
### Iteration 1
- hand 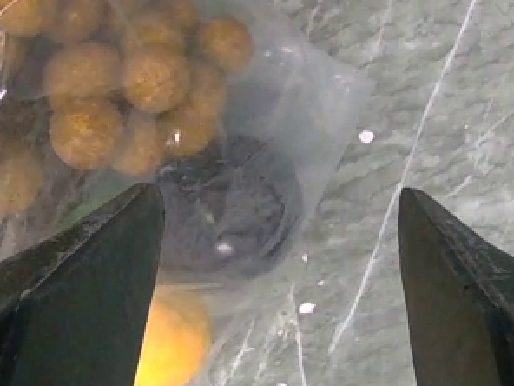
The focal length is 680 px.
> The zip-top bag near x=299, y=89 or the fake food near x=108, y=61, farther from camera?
The zip-top bag
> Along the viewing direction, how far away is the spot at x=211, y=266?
26.1 centimeters
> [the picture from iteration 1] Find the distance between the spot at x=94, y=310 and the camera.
10.8 centimeters

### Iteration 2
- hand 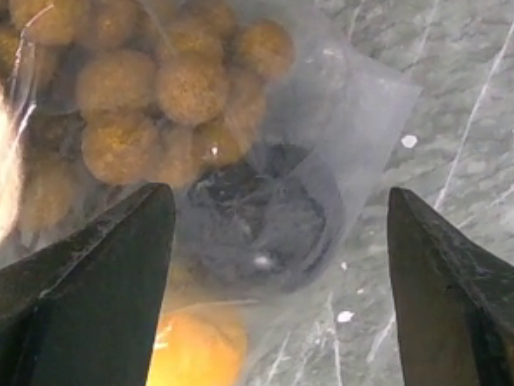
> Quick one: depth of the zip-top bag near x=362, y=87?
29.9 centimeters
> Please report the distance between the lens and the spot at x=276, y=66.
22.4 centimeters
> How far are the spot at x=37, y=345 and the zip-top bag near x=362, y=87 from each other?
23.7 centimeters
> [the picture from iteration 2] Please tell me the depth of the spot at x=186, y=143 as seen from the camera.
20.3 centimeters
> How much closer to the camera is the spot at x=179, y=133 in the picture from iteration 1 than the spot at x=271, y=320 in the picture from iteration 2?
11.7 centimeters
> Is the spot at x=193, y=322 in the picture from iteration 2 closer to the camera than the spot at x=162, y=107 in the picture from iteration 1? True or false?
False
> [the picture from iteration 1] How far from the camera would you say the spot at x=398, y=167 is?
34.1 centimeters
